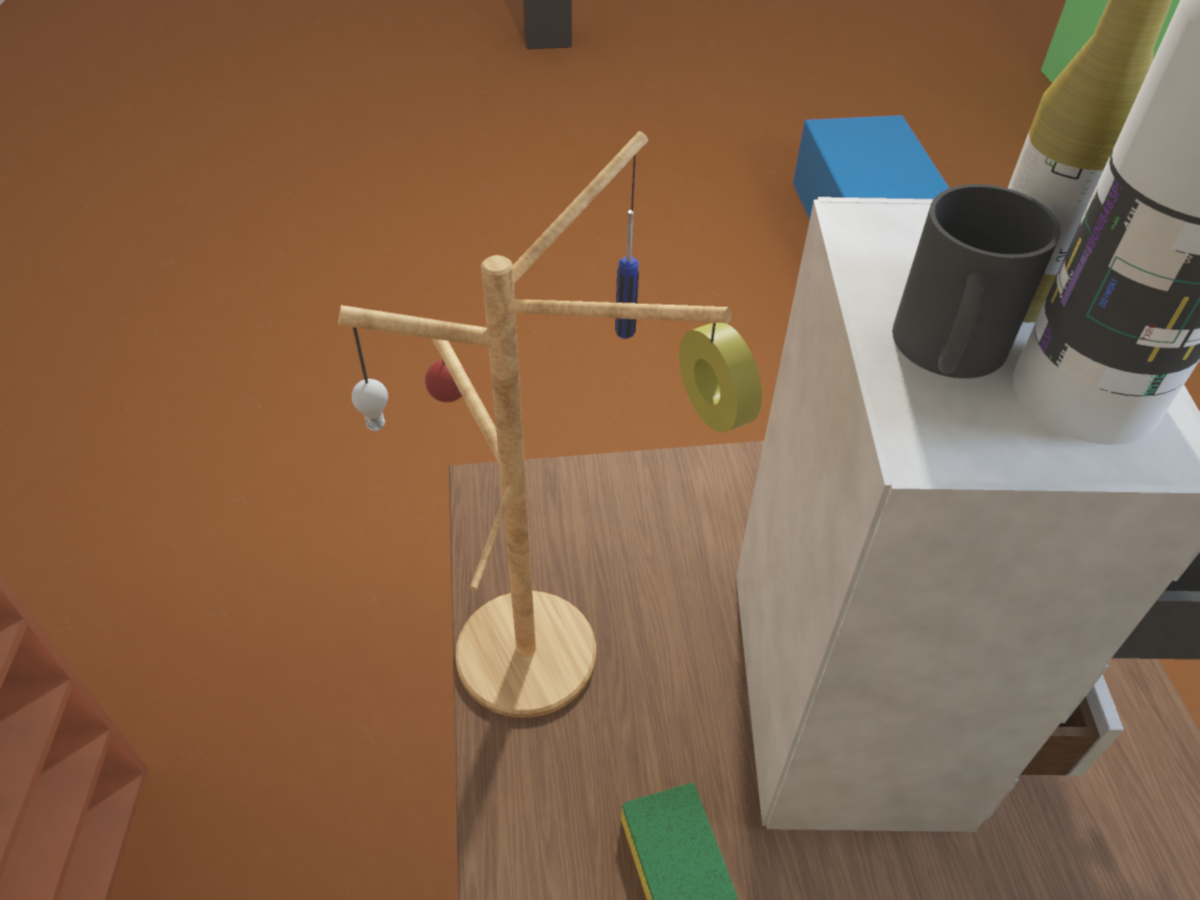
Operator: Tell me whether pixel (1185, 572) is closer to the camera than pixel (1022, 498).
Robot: no
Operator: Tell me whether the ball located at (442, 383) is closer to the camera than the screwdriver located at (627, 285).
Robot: no
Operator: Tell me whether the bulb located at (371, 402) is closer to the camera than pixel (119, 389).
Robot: yes
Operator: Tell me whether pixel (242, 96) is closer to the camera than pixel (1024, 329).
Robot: no
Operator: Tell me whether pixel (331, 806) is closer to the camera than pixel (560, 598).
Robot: no
